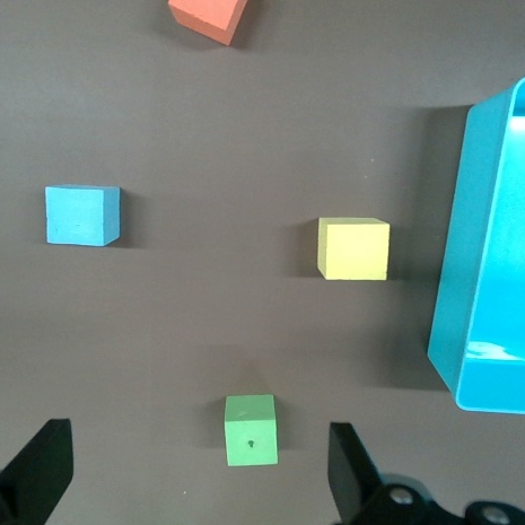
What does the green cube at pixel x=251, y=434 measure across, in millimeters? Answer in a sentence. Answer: A grasp on the green cube at pixel x=251, y=434 requires a jaw opening of about 59 mm.
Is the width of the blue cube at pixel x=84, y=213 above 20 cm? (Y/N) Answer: N
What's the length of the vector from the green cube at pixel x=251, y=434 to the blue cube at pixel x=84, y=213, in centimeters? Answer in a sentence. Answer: The green cube at pixel x=251, y=434 and the blue cube at pixel x=84, y=213 are 30.9 cm apart.
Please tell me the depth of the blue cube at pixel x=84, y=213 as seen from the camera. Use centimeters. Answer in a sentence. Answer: The distance between the lens and the blue cube at pixel x=84, y=213 is 45.5 cm.
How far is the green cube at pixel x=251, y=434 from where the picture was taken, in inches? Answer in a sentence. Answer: The green cube at pixel x=251, y=434 has a depth from the camera of 19.9 in.
